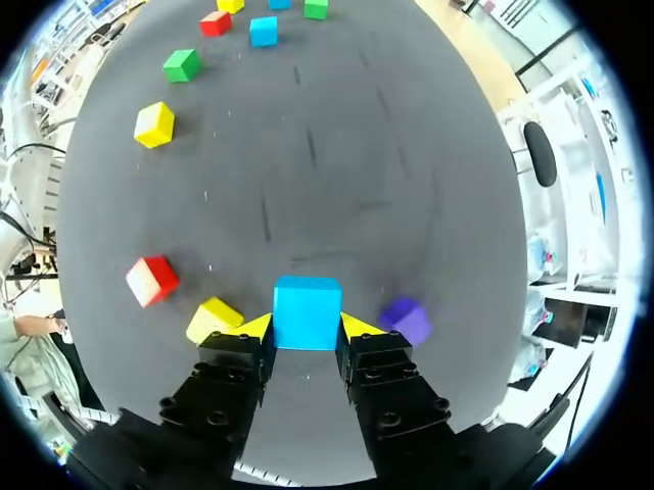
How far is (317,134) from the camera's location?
172mm

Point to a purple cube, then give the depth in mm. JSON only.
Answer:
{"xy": [408, 320], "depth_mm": 142}

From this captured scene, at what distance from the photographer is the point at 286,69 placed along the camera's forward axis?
0.173m

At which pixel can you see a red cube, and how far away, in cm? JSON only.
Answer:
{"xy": [151, 281], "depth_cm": 12.6}

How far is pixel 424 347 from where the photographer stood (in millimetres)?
173

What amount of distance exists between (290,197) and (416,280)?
0.424 ft

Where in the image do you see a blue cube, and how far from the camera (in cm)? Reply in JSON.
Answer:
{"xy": [308, 311], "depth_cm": 8.4}

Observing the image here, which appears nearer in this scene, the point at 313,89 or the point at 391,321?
the point at 391,321

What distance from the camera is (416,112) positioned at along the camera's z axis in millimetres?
182

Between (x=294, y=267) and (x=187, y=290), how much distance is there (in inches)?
3.76

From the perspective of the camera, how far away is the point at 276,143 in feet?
0.555

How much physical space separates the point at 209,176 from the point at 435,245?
20.9cm

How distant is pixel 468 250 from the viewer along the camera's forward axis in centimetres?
18.0

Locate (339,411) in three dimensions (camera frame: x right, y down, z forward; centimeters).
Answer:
(2.6, 17.4, 16.3)

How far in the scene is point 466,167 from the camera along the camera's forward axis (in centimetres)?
18.4

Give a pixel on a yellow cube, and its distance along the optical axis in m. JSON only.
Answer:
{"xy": [213, 317], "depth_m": 0.129}

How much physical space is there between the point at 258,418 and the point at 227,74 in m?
0.361

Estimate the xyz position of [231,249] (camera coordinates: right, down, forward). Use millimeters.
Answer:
(-65, 9, 163)

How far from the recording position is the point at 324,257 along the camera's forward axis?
0.552 feet

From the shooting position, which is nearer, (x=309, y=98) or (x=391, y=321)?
(x=391, y=321)

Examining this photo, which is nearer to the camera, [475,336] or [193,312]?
[193,312]
